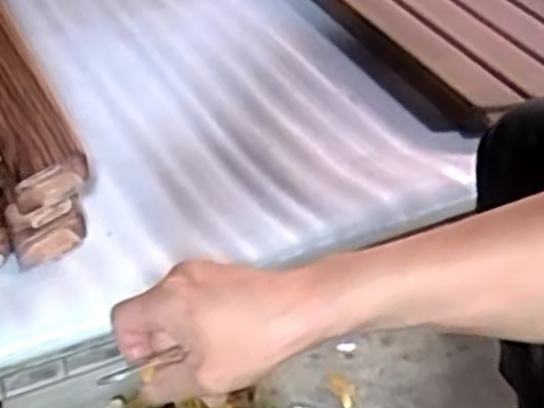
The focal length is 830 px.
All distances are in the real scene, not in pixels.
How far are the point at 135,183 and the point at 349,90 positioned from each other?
366mm

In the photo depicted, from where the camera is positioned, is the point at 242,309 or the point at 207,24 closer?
the point at 242,309

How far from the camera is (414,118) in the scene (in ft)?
3.703

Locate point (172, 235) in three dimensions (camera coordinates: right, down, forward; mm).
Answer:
(-110, 34, 920)

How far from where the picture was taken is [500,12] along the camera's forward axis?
4.442ft

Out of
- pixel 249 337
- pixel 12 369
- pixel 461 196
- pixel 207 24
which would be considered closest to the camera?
pixel 249 337

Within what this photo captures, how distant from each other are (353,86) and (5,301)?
59.2 cm

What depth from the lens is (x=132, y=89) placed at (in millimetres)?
1143

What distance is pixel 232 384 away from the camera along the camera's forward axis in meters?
0.492

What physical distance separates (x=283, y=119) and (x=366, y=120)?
0.112 m

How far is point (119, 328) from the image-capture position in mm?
524

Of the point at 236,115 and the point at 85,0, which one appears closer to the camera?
the point at 236,115

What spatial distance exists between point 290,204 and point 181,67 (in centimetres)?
36.1

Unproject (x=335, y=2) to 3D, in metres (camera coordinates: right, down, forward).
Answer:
(0.107, -0.343, 1.409)

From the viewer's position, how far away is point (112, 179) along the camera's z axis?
995mm

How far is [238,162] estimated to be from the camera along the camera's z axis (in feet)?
3.423

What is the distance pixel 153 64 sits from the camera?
1218 mm

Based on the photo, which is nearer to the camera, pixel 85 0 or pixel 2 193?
pixel 2 193

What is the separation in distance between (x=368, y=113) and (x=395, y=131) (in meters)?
0.053

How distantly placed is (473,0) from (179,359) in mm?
1049

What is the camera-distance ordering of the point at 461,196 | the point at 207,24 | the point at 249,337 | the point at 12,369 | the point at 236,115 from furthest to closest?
the point at 207,24, the point at 236,115, the point at 461,196, the point at 12,369, the point at 249,337

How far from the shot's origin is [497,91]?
3.659ft

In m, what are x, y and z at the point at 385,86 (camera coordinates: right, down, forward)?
(0.160, -0.167, 1.188)
